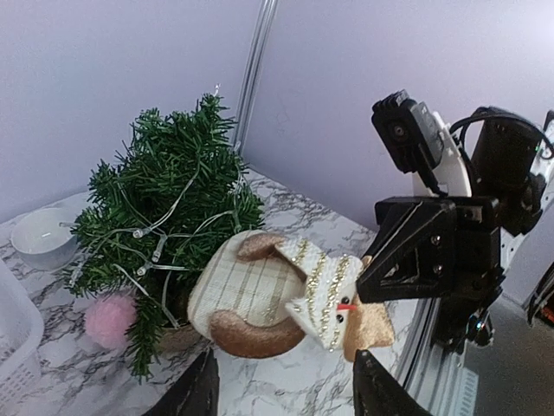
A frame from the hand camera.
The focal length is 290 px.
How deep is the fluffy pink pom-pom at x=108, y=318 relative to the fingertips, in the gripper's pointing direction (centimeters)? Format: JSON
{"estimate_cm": 9}

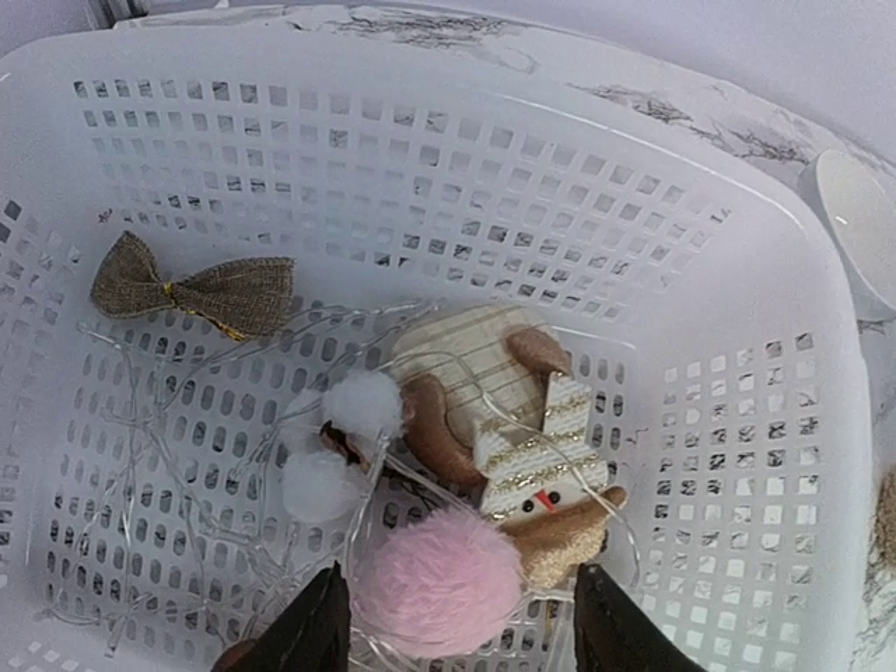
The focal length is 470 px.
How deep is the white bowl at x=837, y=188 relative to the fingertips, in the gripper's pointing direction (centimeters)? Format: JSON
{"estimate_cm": 20}

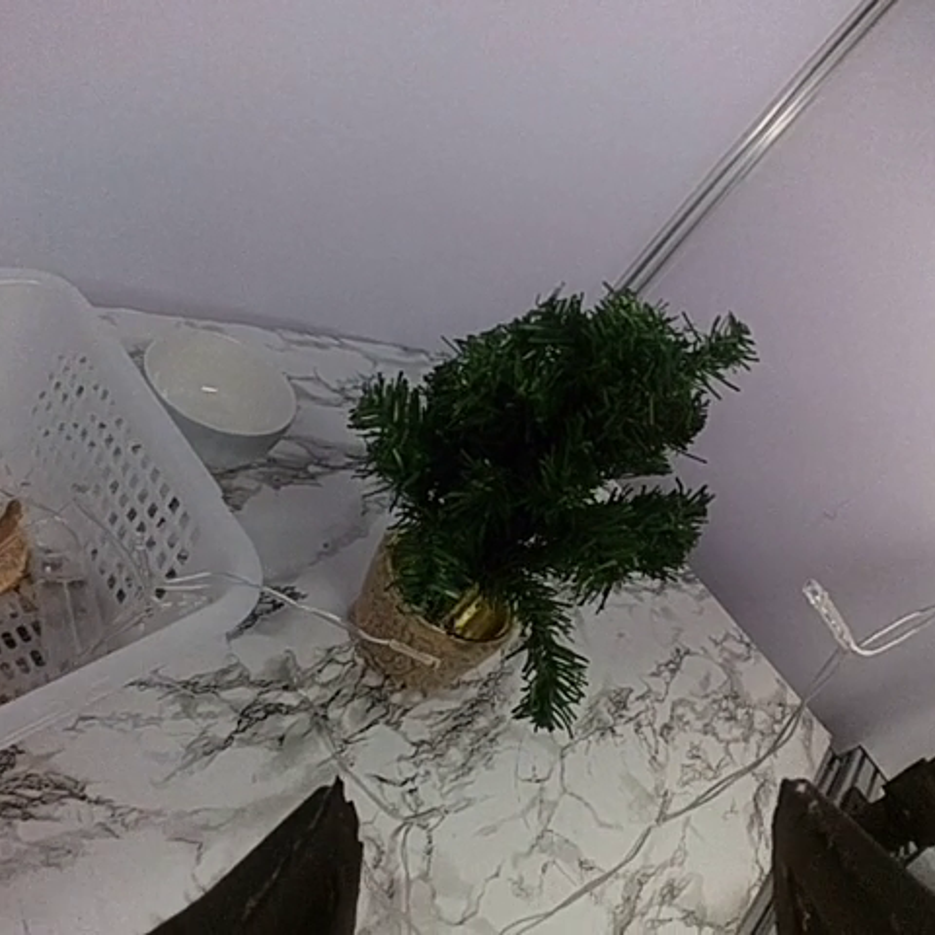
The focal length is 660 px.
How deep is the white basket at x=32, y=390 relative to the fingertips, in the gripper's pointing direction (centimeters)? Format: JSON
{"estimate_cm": 24}

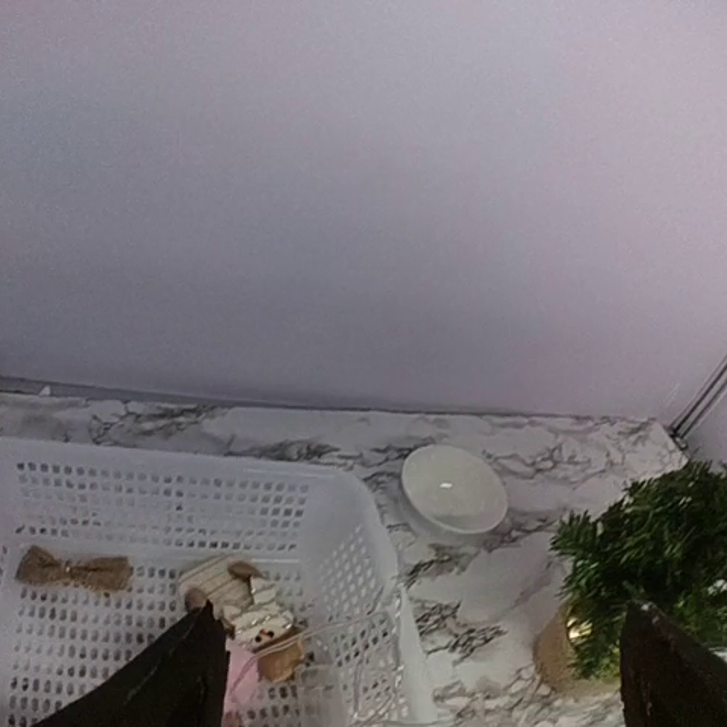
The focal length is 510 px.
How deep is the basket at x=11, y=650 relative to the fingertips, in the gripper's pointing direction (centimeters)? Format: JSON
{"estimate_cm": 9}

